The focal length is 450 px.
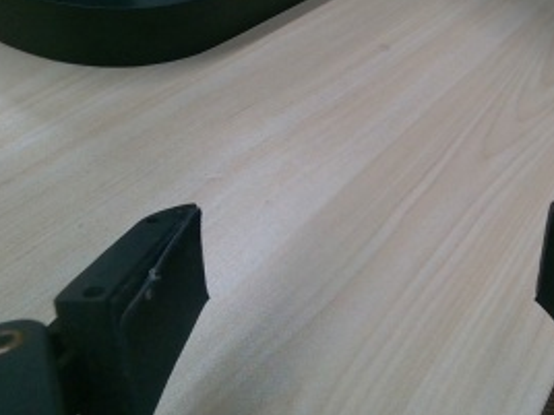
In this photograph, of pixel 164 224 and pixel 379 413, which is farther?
pixel 379 413

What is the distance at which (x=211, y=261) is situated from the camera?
0.163 meters

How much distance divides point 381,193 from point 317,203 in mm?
29

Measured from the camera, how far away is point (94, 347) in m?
0.070

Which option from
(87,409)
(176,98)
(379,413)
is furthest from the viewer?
(176,98)

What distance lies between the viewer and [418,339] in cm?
15.7

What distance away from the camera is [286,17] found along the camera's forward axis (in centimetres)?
23.8

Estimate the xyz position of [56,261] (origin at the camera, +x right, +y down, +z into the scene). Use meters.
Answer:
(-0.071, 0.018, 0.156)

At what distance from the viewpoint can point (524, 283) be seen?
0.572ft

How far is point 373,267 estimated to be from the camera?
170 millimetres

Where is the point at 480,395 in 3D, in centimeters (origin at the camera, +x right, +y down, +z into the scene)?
(7.1, 6.6, 15.0)

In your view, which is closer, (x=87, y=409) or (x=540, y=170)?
(x=87, y=409)

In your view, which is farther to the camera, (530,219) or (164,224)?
(530,219)

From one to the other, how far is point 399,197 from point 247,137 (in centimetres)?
7.0

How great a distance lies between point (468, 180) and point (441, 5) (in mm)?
137

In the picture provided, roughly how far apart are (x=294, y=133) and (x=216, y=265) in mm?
71

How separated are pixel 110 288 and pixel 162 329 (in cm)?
1.6

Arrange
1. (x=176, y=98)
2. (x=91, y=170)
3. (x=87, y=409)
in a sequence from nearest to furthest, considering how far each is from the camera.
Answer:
(x=87, y=409) < (x=91, y=170) < (x=176, y=98)

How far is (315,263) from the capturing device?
168 millimetres

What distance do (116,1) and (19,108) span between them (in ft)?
0.250

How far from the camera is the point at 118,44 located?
7.58 inches

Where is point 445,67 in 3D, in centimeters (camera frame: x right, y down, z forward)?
(9.4, -7.8, 23.9)

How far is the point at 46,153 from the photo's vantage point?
17.7 centimetres
